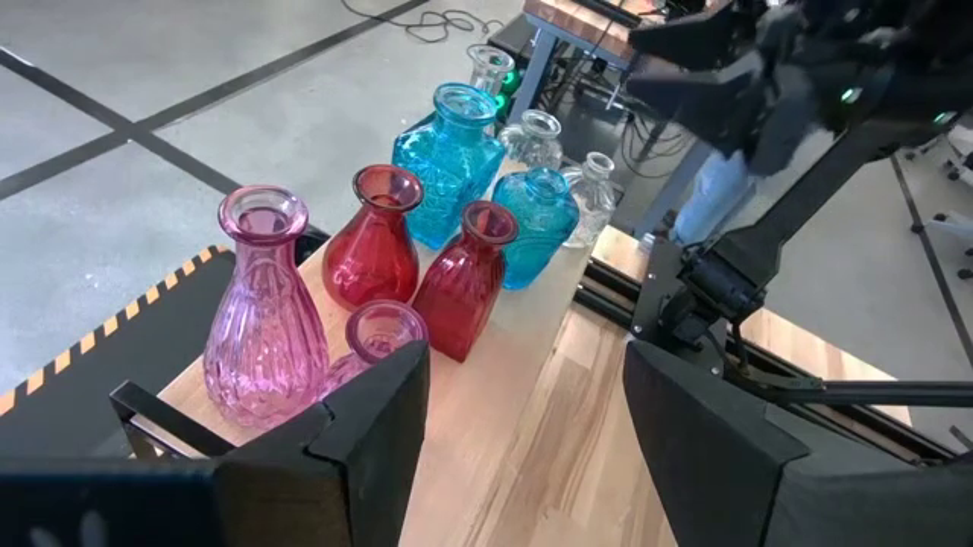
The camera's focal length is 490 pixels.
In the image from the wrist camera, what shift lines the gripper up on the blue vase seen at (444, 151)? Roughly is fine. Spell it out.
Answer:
four centimetres left, then two centimetres up
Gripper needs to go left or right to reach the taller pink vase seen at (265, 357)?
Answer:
left
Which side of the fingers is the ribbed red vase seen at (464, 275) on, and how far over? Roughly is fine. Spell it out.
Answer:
three centimetres left
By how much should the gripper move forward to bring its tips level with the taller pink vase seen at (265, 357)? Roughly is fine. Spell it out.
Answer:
twelve centimetres
